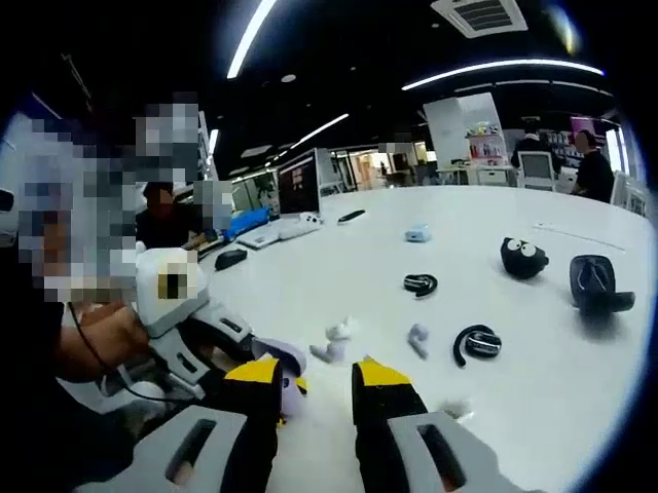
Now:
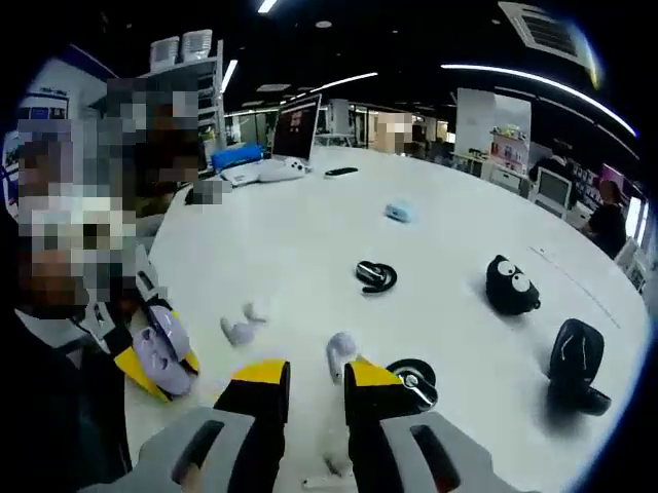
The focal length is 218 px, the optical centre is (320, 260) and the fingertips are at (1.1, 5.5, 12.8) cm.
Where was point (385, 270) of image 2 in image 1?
[426, 277]
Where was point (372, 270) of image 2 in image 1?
[417, 280]
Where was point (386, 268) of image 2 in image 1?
[426, 276]
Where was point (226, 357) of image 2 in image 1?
[327, 373]
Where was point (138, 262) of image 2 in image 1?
[215, 313]
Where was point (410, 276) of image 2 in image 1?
[446, 277]
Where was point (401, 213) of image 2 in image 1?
[419, 235]
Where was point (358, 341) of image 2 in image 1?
[428, 327]
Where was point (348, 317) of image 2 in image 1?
[413, 316]
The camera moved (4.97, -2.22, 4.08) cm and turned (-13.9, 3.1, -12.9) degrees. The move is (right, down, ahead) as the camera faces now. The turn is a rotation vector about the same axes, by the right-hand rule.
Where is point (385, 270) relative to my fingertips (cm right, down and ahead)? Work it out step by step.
Same point in image 1: (426, 277)
Lens distortion: too large to triangulate
Estimated depth ~ 21.0 cm
Right of the camera ~ 6.4 cm
Down from the camera ~ 1.1 cm
From the fingertips = (right, down, depth) - fingertips = (6.4, 1.1, 21.0) - (1.1, 5.5, 12.8) = (5.3, -4.4, 8.2) cm
Between the fingers? no
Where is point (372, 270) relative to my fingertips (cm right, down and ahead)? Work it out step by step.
Same point in image 1: (417, 280)
Lens distortion: too large to triangulate
Estimated depth ~ 20.8 cm
Right of the camera = (x - centre x) * depth / focal length = (372 - 320) * 20.8 / 218 = 5.0 cm
Down from the camera = (y - centre y) * depth / focal length = (270 - 260) * 20.8 / 218 = 1.0 cm
From the fingertips = (right, down, depth) - fingertips = (5.0, 1.0, 20.8) - (1.1, 5.5, 12.8) = (3.9, -4.5, 8.0) cm
Between the fingers? no
